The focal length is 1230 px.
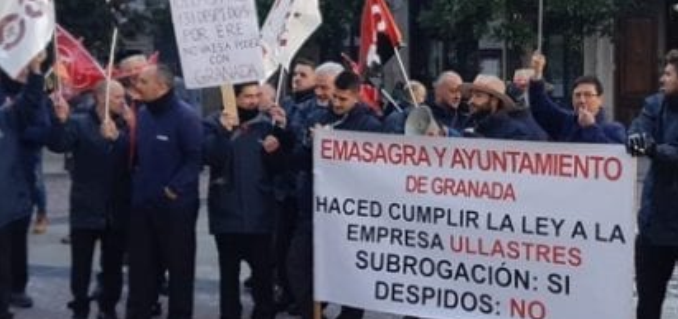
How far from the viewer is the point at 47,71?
34.5 ft

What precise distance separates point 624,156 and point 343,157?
5.72 ft

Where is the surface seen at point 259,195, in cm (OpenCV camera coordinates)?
(-48, 22, 755)

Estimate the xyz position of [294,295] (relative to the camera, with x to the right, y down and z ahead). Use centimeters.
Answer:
(-27, 84, 778)

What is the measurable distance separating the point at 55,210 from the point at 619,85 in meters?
13.3

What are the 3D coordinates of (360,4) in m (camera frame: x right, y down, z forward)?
(0.45, -3.24, 25.58)

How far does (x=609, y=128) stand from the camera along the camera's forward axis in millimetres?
7090

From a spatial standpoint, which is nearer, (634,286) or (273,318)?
(634,286)

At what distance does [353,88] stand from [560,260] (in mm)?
1723

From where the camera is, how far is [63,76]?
1006 centimetres

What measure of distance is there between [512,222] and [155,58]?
2.62 m

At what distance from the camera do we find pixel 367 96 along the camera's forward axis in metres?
8.86

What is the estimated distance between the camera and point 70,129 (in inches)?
319

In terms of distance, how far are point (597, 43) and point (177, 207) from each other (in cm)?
1794

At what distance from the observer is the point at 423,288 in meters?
6.85

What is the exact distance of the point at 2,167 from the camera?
791 cm

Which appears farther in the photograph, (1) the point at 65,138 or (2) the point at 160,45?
(2) the point at 160,45

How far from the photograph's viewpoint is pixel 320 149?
714 cm

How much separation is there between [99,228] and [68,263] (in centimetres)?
275

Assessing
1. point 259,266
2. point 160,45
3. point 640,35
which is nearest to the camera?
point 259,266

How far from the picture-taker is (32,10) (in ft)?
23.7

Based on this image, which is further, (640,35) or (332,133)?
(640,35)

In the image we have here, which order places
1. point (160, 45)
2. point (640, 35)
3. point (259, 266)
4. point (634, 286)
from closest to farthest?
point (634, 286), point (259, 266), point (640, 35), point (160, 45)
